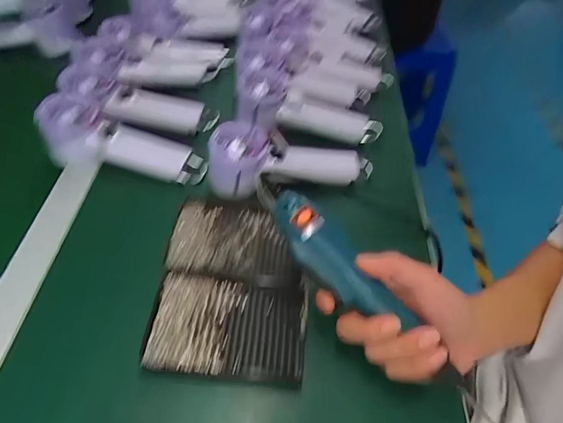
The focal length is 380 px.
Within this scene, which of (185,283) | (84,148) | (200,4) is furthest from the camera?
(200,4)

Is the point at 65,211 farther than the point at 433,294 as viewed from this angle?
Yes

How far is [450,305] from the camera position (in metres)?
0.31

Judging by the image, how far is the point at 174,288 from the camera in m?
0.36

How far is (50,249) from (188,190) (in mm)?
182

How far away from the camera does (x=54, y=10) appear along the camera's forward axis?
645 millimetres

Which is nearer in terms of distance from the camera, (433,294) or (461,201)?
(433,294)

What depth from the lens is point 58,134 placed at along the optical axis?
42.8cm

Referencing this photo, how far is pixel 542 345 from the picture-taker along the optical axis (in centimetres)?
35.3

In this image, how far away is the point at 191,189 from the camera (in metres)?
0.46

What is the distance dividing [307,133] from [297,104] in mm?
42

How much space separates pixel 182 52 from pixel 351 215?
368 mm

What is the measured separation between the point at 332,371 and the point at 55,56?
22.40 inches

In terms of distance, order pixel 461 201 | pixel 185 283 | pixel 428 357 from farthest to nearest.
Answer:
pixel 461 201
pixel 185 283
pixel 428 357

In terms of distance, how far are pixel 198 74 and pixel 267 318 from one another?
1.392 feet

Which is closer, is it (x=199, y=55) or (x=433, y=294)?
(x=433, y=294)

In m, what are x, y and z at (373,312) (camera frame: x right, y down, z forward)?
(0.074, 0.081, 0.307)

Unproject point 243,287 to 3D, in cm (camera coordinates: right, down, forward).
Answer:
(-3.7, 7.3, 36.8)

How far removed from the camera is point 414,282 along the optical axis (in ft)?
1.01

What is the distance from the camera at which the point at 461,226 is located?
1373 millimetres

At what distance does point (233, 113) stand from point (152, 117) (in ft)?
0.35

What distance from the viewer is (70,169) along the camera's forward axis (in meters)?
0.45

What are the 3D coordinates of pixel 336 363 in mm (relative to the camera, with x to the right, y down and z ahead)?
(52, 143, 361)
